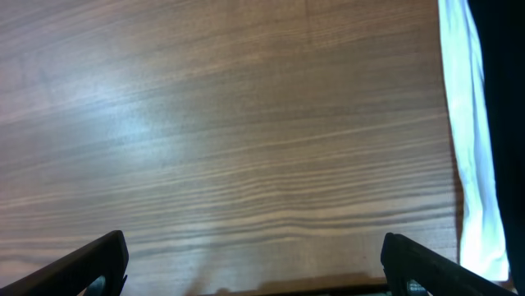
Input: Seen in this image, does the white garment at (484, 251) lie left or right of the gripper?
Output: Right.
Input: If the robot moves its gripper to the left, does the gripper head toward the black fabric at (498, 16)? Yes or no?
Output: No.
Input: The white garment at (484, 251) doesn't move. Which direction in the frame, up or down, does the black fabric at (498, 16) have to travel to reach it?
Output: Down.
